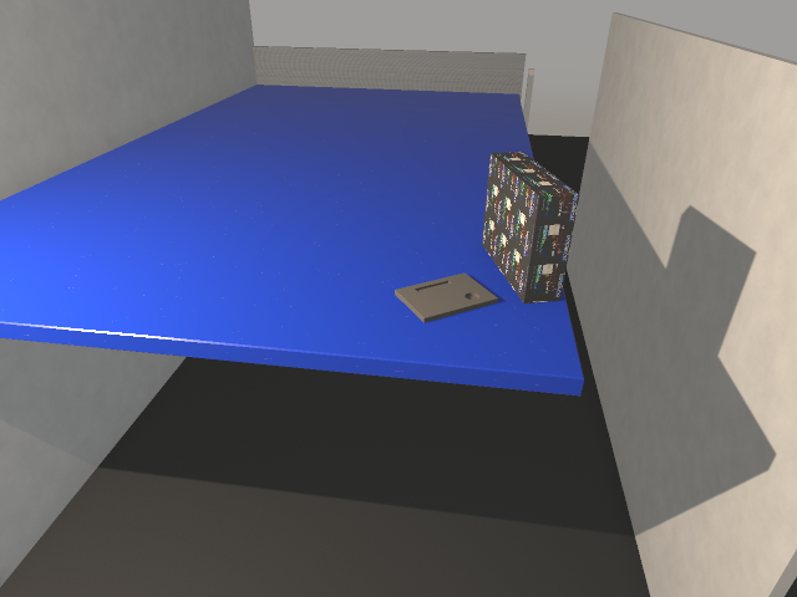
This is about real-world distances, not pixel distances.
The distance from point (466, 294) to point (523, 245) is 0.112 m.
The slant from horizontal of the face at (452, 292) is 0°.
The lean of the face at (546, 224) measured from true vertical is 0°.
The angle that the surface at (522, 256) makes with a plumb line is 0°.
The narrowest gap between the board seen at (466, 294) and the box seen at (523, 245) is 0.038 m.
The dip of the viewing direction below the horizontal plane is 30°.
